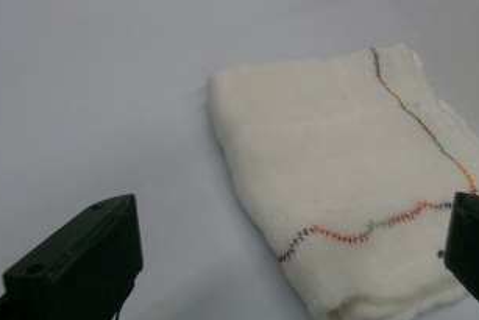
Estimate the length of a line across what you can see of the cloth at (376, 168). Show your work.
Physical span ~ 14.5 cm
Endpoints: (306, 59), (460, 298)
Span in pixels = sqrt((460 - 306)**2 + (298 - 59)**2) = 284 px
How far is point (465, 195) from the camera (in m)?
0.086
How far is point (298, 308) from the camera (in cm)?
13.3
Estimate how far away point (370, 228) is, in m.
0.139
